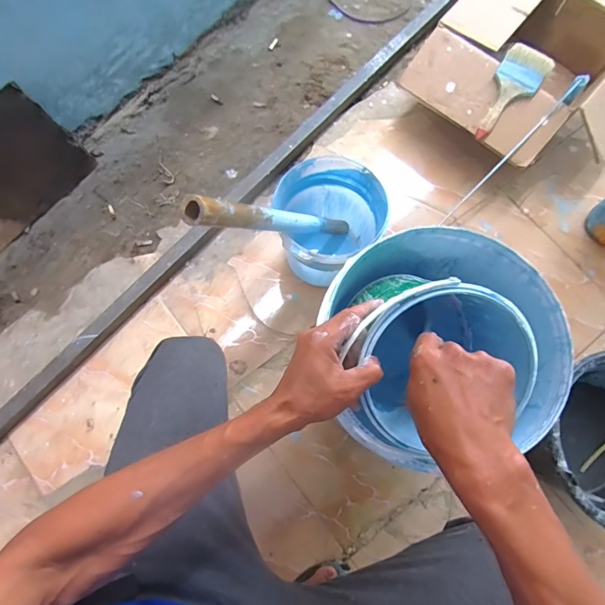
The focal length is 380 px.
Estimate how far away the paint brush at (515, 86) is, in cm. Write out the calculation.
Opposite edges: (538, 51), (475, 138)
Physical span across the line of sight ≈ 22.9 cm
Apparent span = √((538 - 475)² + (138 - 51)²) = 107 px
Depth = focal length × physical span / apparent span = 380 × 22.9 / 107 = 81.3 cm
